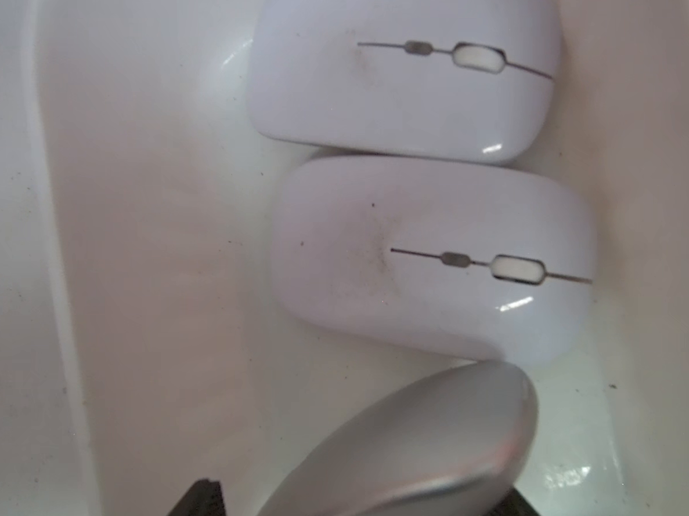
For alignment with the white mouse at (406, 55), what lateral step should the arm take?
Right 12mm.
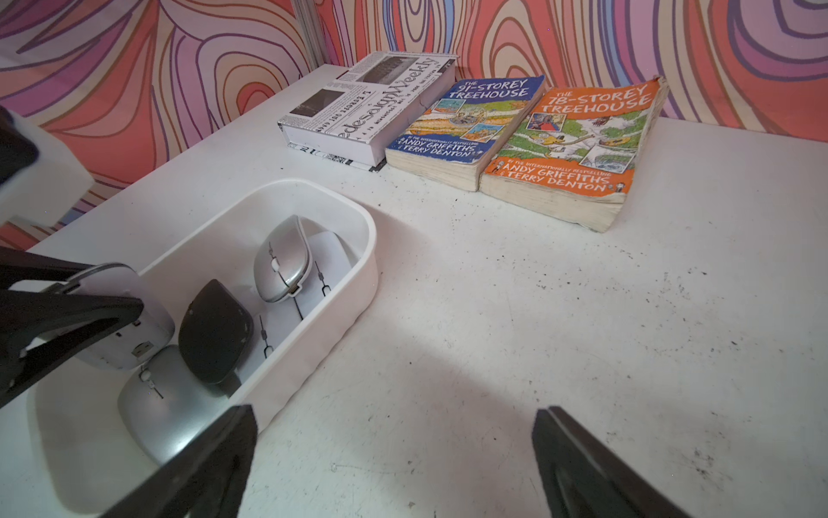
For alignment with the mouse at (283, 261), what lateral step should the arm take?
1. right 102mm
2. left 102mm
2. left 102mm
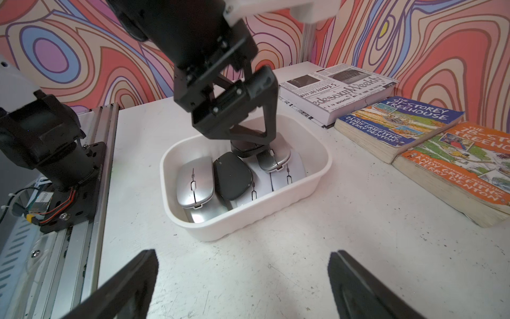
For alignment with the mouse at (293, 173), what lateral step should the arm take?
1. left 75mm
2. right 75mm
2. right 75mm
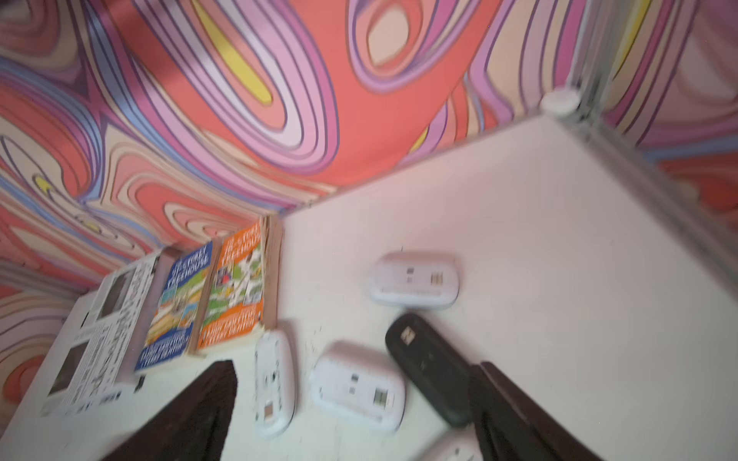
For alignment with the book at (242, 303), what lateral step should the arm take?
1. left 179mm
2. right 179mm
1. left 179mm
